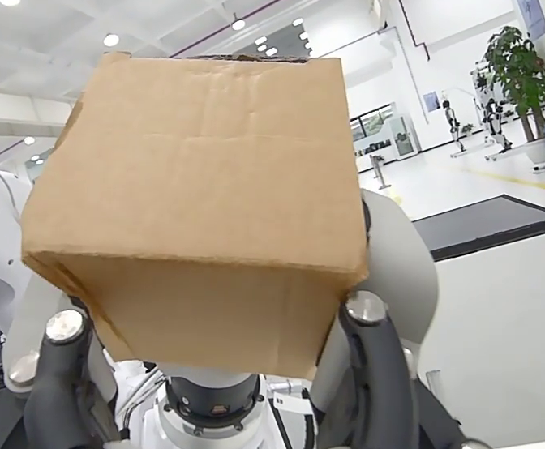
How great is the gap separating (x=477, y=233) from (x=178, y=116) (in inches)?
35.09

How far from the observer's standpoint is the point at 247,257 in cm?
8.6

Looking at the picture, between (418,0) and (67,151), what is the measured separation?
776.0 centimetres

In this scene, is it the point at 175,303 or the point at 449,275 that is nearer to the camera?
the point at 175,303

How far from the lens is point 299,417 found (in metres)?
0.269

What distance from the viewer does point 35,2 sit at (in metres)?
4.376

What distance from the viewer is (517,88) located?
15.743ft

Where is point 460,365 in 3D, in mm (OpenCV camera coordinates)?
(415, 318, 886)

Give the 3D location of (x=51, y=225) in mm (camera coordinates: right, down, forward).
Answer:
(-51, 1, 86)

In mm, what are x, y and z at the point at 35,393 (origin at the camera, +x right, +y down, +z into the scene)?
(-46, 33, 72)

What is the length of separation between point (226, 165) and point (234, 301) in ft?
0.110

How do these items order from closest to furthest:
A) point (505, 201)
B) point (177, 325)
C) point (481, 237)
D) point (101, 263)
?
point (101, 263) → point (177, 325) → point (481, 237) → point (505, 201)

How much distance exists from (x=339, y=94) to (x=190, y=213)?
5.9 cm

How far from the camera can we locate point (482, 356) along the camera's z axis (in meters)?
0.871

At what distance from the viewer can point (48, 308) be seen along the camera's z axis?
92 mm

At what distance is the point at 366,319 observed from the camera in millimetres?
87

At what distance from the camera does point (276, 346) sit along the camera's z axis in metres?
0.113

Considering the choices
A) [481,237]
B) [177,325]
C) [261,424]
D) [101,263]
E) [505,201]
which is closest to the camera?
[101,263]

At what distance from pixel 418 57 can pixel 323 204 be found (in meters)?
7.477

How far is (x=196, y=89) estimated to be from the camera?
116 millimetres

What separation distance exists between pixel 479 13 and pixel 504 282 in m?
7.028

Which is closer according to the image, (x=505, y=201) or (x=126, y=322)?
(x=126, y=322)

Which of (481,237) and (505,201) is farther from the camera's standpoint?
(505,201)
